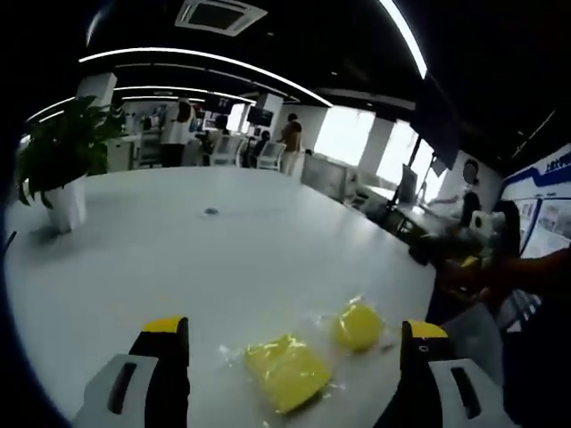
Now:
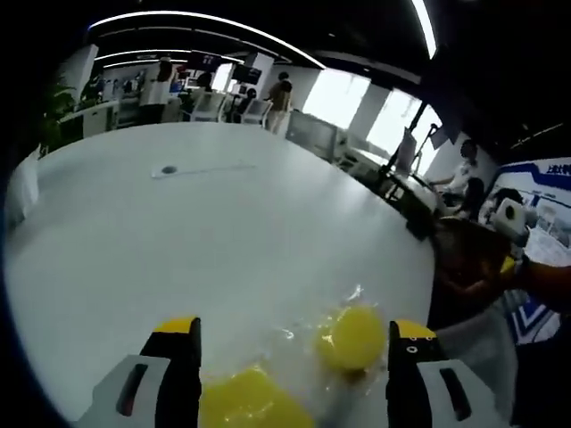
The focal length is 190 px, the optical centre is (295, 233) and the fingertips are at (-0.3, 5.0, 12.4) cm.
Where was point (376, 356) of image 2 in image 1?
[376, 340]
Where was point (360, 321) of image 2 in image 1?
[363, 313]
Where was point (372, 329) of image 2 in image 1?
[372, 320]
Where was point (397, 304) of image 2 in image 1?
[397, 310]
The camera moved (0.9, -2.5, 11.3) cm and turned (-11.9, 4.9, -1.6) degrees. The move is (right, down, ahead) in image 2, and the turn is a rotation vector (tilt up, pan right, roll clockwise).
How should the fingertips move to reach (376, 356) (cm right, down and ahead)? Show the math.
In image 1: (376, 340)
Lens distortion: too large to triangulate
Depth ≈ 15.5 cm
Right of the camera ≈ 8.5 cm
Down from the camera ≈ 12.9 cm
Offset = (right, down, depth) − fingertips = (8.5, 12.9, 15.5) − (-0.3, 5.0, 12.4) = (8.8, 7.9, 3.1) cm
Is that point where the fingertips would close? no
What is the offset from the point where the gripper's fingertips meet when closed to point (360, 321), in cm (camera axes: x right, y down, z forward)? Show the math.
In image 1: (363, 313)
Lens distortion: noticeable, but triangulation still works here
Corrected for the turn = (363, 313) rotated by (11.9, -4.9, 1.6) degrees = (340, 270)
Shift in y = 270 − 321 = -51 px
Pixels from centre = 270 − 233 = 37 px
Depth = (focal length × move down − pixels from centre × move ahead) / shift = (190 × (-2.5) − 37 × 11.3) / (-51) = (-475 − 418.1) / (-51) = -893.1 / (-51) = 17.5 cm
Right of the camera ≈ 6.9 cm
Down from the camera ≈ 9.2 cm
Offset = (right, down, depth) − fingertips = (6.9, 9.2, 17.5) − (-0.3, 5.0, 12.4) = (7.2, 4.2, 5.1) cm
Is that point where the fingertips would close? no
